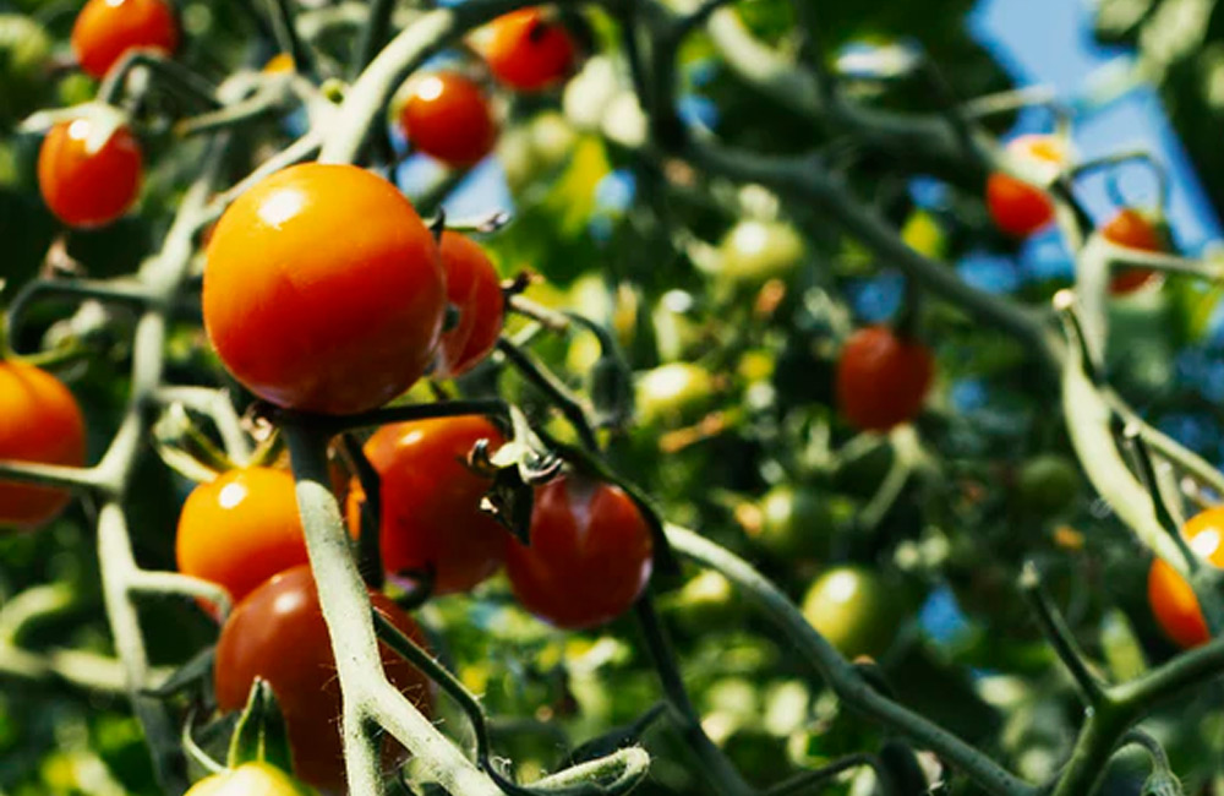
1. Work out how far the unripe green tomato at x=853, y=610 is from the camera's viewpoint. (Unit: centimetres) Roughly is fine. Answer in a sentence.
From where the picture was taken, the unripe green tomato at x=853, y=610 is about 61 cm away.
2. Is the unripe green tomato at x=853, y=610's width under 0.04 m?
Yes.
